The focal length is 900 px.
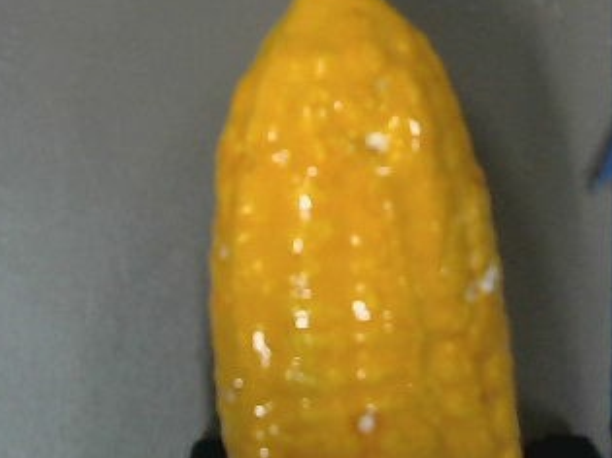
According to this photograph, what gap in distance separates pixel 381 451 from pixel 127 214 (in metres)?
0.06

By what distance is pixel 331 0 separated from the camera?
0.11 m

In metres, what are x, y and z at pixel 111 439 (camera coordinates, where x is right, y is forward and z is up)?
(-0.031, 0.149, -0.034)

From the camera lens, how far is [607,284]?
5.67 inches

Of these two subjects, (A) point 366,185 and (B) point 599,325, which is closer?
(A) point 366,185

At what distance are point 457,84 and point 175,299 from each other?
56mm

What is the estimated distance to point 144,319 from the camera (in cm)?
14.5

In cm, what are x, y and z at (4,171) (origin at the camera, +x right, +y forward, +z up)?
(-4.7, 14.1, 0.9)

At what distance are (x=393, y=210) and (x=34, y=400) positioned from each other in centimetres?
7.4

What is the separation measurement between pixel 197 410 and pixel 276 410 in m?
0.04

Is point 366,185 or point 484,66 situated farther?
point 484,66

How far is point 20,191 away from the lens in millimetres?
141

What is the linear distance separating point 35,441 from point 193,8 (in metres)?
0.07

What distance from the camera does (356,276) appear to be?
10.7 centimetres

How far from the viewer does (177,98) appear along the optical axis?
139 mm

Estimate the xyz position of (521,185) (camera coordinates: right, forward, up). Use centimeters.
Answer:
(3.4, 14.1, 0.7)

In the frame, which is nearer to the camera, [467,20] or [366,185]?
[366,185]

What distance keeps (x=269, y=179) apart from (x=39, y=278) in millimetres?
54

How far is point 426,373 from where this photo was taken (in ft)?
0.36

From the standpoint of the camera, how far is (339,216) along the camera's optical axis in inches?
4.20

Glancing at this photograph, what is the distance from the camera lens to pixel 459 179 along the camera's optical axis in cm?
11.0
